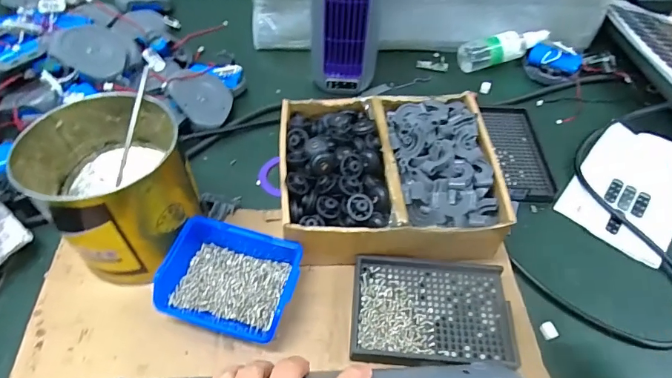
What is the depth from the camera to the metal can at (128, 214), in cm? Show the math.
Edges: (18, 135), (151, 281)
Physical span parallel to the image plane ≈ 17.9 cm
Apparent span = √((151 - 18)² + (281 - 135)²) = 197 px
Focal length ≈ 410 px
Depth = focal length × physical span / apparent span = 410 × 17.9 / 197 = 37.3 cm
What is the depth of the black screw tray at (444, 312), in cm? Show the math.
Edges: (352, 308), (512, 317)
Physical span parallel to the image plane ≈ 14.1 cm
Apparent span = √((512 - 352)² + (317 - 308)²) = 160 px
Depth = focal length × physical span / apparent span = 410 × 14.1 / 160 = 36.1 cm
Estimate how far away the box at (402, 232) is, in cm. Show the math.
Edges: (279, 177), (504, 178)
Physical span parallel to the image plane ≈ 22.5 cm
Apparent span = √((504 - 279)² + (178 - 177)²) = 225 px
Depth = focal length × physical span / apparent span = 410 × 22.5 / 225 = 41.0 cm
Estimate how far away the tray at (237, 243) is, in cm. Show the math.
Edges: (163, 260), (292, 297)
Physical span parallel to the image plane ≈ 11.8 cm
Apparent span = √((292 - 163)² + (297 - 260)²) = 134 px
Depth = focal length × physical span / apparent span = 410 × 11.8 / 134 = 36.1 cm
